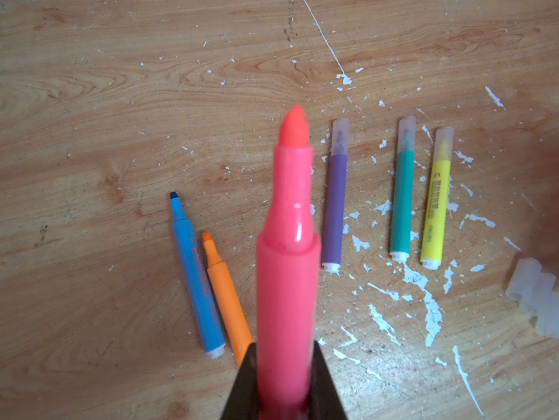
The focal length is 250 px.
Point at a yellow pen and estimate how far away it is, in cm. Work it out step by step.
Location: (438, 193)
Edges: (429, 269), (444, 127)
Apparent size = sqrt((444 - 429)**2 + (269 - 127)**2) = 143 px
Real size ~ 13.4 cm
Depth = focal length * real size / apparent size = 250 * 13.4 / 143 = 23.4 cm
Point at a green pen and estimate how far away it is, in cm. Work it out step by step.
Location: (406, 131)
Edges: (399, 261), (406, 117)
Apparent size = sqrt((406 - 399)**2 + (261 - 117)**2) = 144 px
Real size ~ 13.4 cm
Depth = focal length * real size / apparent size = 250 * 13.4 / 144 = 23.3 cm
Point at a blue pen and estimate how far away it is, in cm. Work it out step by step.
Location: (189, 252)
Edges: (173, 192), (217, 357)
Apparent size = sqrt((217 - 173)**2 + (357 - 192)**2) = 171 px
Real size ~ 12.3 cm
Depth = focal length * real size / apparent size = 250 * 12.3 / 171 = 18.0 cm
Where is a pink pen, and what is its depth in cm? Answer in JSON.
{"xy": [287, 241], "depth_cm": 5.5}
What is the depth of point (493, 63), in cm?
29.5
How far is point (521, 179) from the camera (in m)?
0.259
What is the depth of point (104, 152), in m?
0.216
